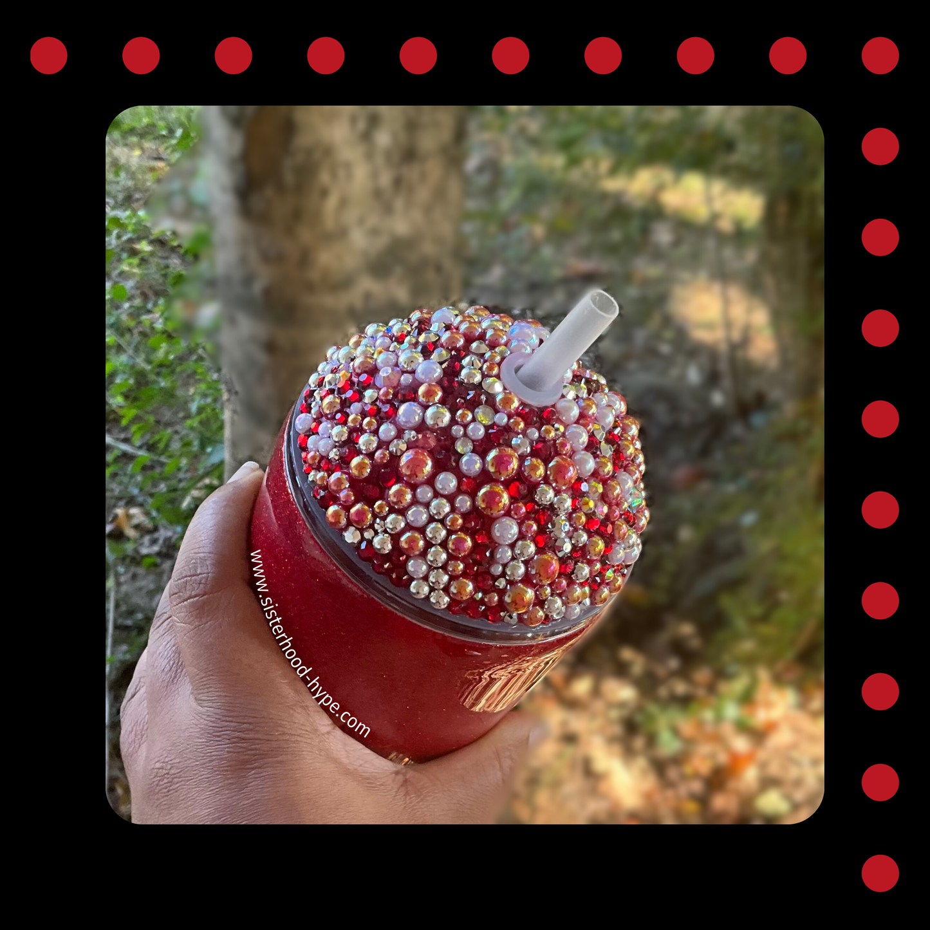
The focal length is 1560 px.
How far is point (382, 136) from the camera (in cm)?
61.3
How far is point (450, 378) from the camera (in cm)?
44.5
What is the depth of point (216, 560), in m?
0.478
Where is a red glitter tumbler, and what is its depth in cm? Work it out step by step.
Pixel: (446, 522)
Edge pixels: (350, 734), (595, 291)
Size in the image = sqrt((595 - 350)**2 + (734 - 291)**2) = 506 px
Actual size ~ 14.5 cm
Distance from the camera = focal length * actual size / size in the image = 1560 * 14.5 / 506 = 44.7 cm
